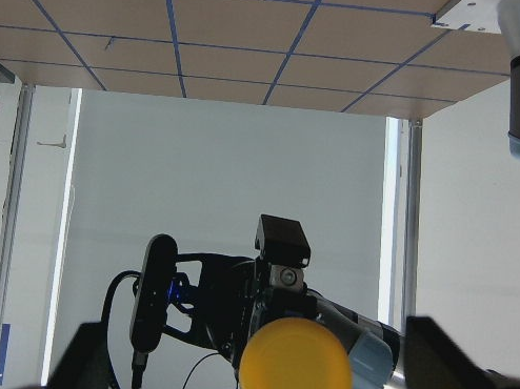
<question>Report the distance the yellow button lies ahead of the fingertips along the gripper's heading.
(A) 0.027 m
(B) 0.059 m
(C) 0.127 m
(D) 0.275 m</question>
<answer>(A) 0.027 m</answer>
<question>Sighting down the gripper, is the yellow button within 0.02 m of that line?
(A) No
(B) Yes</question>
<answer>(A) No</answer>
